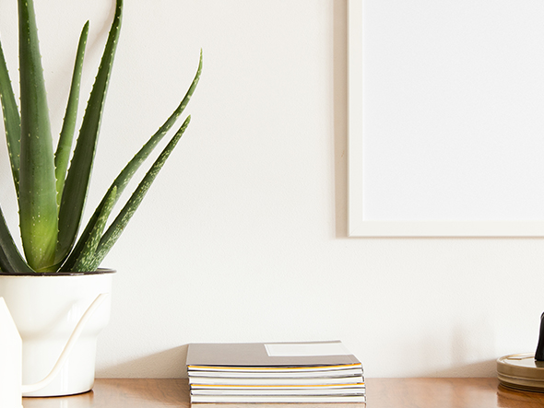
1. The empty frame mat at (x=476, y=72) is how far from the aloe vera plant at (x=38, y=152)?
It's about 1.9 ft.
2. The white ceramic pot at (x=53, y=320) is how far from the point at (x=260, y=169)?
It's about 1.2 ft.
3. The point at (x=524, y=247) is how far from the point at (x=158, y=286)?
It's about 1.6 ft.
4. What is the depth value of the point at (x=158, y=286)?
About 4.7 ft.
5. Can you tell how far the white ceramic pot at (x=53, y=320) is from the camera?
Roughly 4.2 ft.
